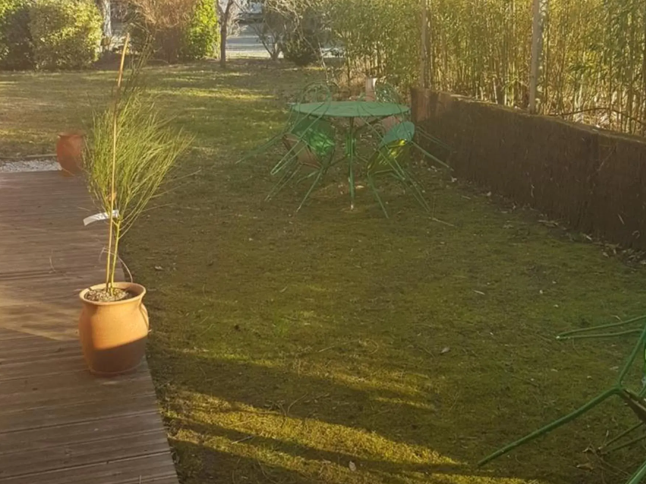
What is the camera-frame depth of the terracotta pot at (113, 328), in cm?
289.1
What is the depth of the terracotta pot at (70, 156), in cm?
629.7
